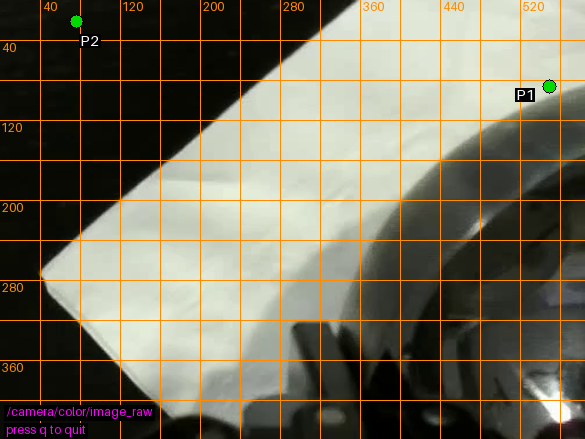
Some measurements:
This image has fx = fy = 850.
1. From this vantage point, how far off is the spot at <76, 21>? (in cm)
21.2 cm or so.
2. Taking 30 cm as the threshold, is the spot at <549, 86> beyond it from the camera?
No
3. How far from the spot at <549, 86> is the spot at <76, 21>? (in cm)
The distance is about 11.8 cm.
